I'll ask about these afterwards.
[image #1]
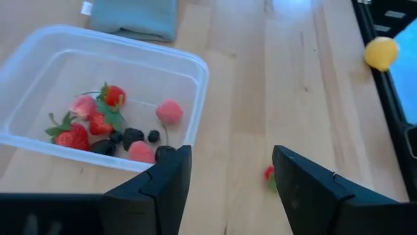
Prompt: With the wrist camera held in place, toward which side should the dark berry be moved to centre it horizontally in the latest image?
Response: Right.

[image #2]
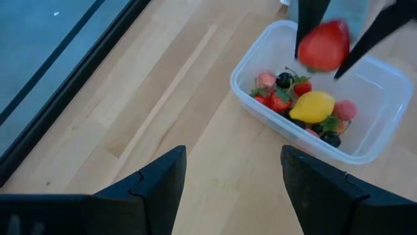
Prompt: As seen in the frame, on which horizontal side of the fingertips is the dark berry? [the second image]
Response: Right.

